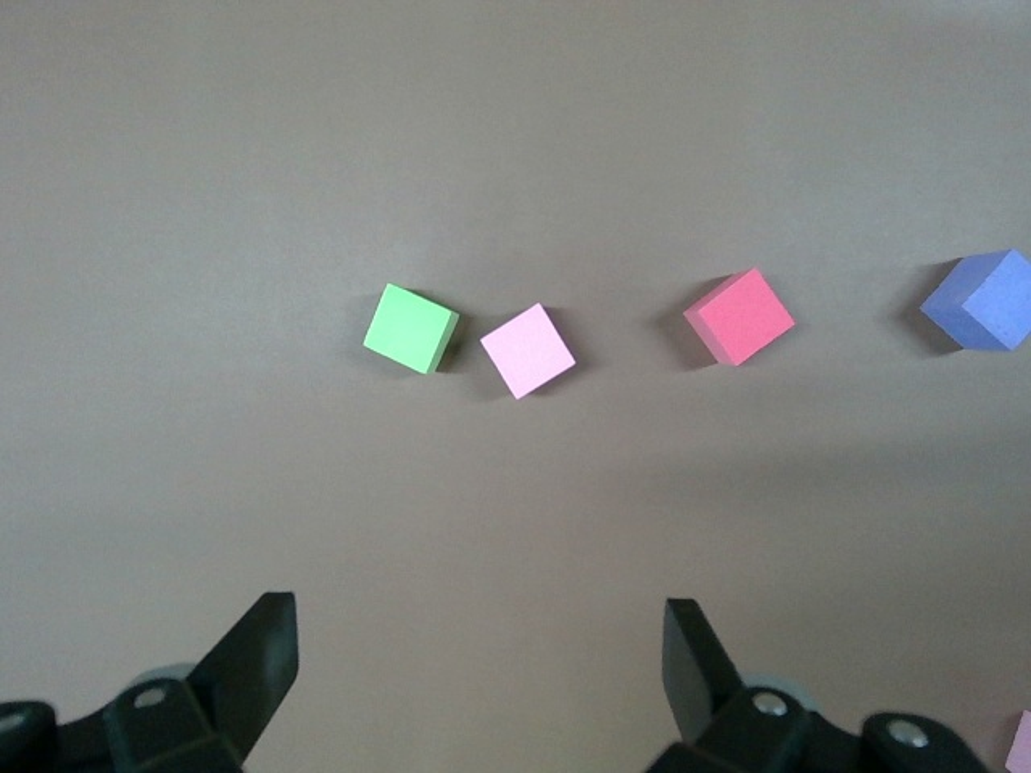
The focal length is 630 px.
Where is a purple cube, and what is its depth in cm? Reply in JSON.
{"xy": [983, 300], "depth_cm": 51.7}
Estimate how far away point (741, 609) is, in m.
0.61
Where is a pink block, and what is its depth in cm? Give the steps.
Location: (529, 348)
Opposite edges: (510, 321), (547, 382)
Size in the image = √((547 − 510)² + (382 − 321)²) = 71 px
Real size ≈ 6.0 cm
Distance from the camera = focal length × real size ÷ size in the image = 630 × 6.0 ÷ 71 = 53.2 cm
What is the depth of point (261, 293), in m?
0.60
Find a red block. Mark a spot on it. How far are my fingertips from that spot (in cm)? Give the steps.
Where the fingertips would meet: at (481, 629), depth ≈ 16.4 cm
Red block: at (741, 319), depth ≈ 52.7 cm
Ahead = object depth − fingertip depth = 52.7 − 16.4 = 36.3 cm
Right of the fingertips ≈ 19.7 cm
Down from the fingertips ≈ -12.5 cm
Straight-line distance = √(ahead² + right² + down²) = √(36.3² + 19.7² + (-12.5)²) = 43.2 cm
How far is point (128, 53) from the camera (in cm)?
57.9
